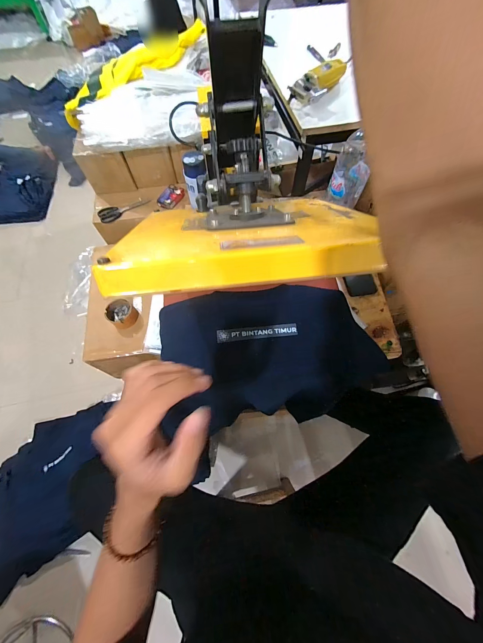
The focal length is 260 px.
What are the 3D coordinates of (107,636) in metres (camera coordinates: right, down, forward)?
(-0.142, 0.335, 0.277)

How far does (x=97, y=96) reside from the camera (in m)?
0.831

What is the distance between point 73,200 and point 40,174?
0.220 meters

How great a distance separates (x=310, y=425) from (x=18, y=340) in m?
1.596

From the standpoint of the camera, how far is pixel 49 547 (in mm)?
1070

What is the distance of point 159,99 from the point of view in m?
0.819

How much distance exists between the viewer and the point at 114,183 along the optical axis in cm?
90.7

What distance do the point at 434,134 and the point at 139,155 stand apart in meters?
0.976

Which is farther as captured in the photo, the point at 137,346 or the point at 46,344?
the point at 46,344

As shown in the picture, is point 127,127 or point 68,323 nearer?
point 127,127

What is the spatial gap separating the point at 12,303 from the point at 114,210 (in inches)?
43.76

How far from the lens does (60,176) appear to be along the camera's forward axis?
1802mm

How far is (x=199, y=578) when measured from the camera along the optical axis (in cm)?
55.2

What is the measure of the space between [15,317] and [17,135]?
4.656 feet

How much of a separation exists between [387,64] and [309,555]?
73.3cm

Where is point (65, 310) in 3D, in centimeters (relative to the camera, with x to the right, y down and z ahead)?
(-94.2, -5.7, 139.5)

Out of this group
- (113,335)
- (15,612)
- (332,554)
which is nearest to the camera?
(332,554)

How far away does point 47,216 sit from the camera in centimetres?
172.4

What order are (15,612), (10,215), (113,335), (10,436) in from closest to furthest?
(113,335)
(15,612)
(10,436)
(10,215)

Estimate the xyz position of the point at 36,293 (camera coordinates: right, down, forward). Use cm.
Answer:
(-126.4, -17.4, 160.9)

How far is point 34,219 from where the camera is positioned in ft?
5.478

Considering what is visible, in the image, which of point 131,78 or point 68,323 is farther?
point 68,323

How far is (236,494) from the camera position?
3.469 ft
